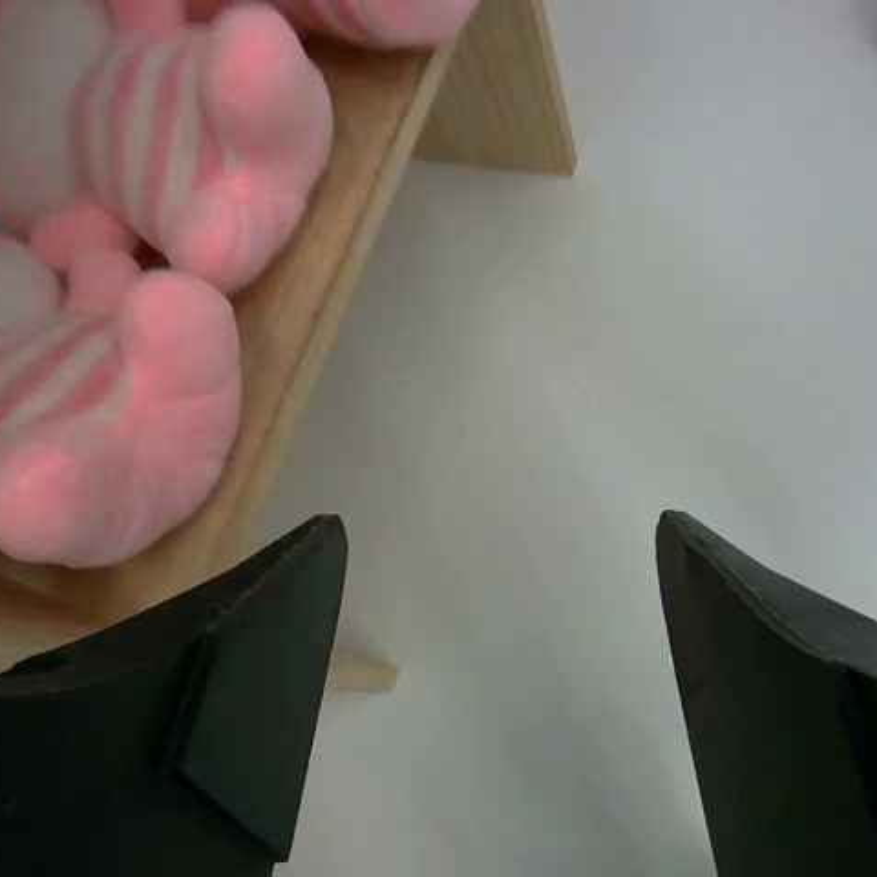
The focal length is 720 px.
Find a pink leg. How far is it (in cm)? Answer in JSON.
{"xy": [88, 223], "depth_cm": 27.6}
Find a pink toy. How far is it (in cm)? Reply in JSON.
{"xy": [101, 123], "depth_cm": 25.8}
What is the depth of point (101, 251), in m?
0.28
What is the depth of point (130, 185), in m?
0.26
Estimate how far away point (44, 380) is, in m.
0.22
